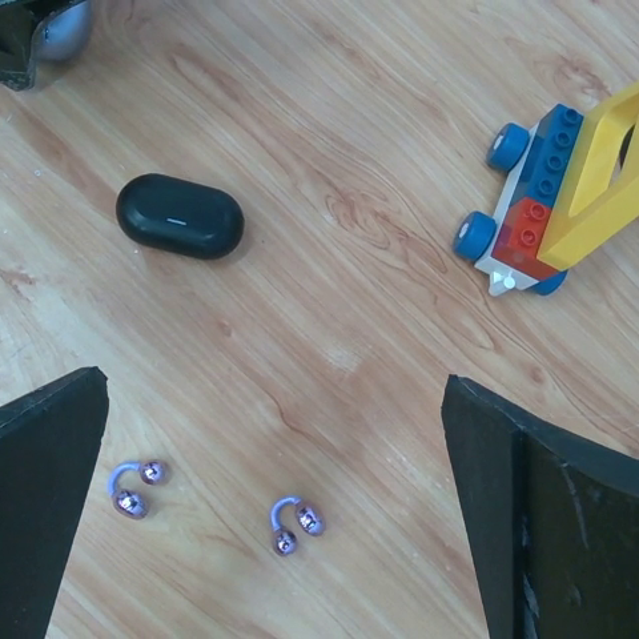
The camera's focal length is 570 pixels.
how far forward must the claw go to be level with the earbud at (310, 519)
A rough figure will do. Use a full sentence. -> Depth-wise, along the approach, the earbud at (310, 519) lies in front of the fingers by 1 inch.
Identify whether the earbud at (310, 519) is left or right of the gripper in the image. Use a full sentence. -> The earbud at (310, 519) is positioned to the gripper's right.
